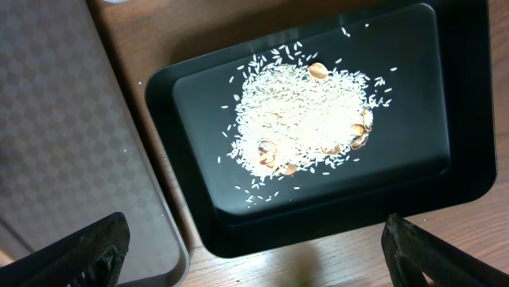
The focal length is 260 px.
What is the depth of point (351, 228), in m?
0.24
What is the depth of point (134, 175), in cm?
27.0
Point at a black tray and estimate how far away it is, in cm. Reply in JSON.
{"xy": [425, 171], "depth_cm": 26.1}
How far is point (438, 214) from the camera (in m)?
0.27
